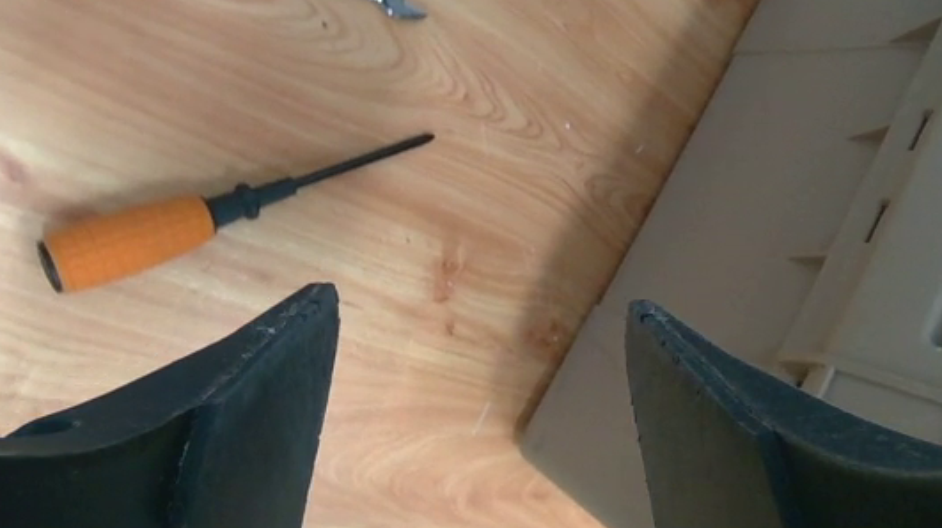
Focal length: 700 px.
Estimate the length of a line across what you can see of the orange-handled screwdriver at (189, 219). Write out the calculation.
Real size ≈ 18.5 cm
Edge pixels: (43, 269), (431, 139)
Size in the image = √((431 - 43)² + (269 - 139)²) = 409 px
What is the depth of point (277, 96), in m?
0.32
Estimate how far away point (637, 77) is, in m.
0.45
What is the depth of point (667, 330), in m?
0.12
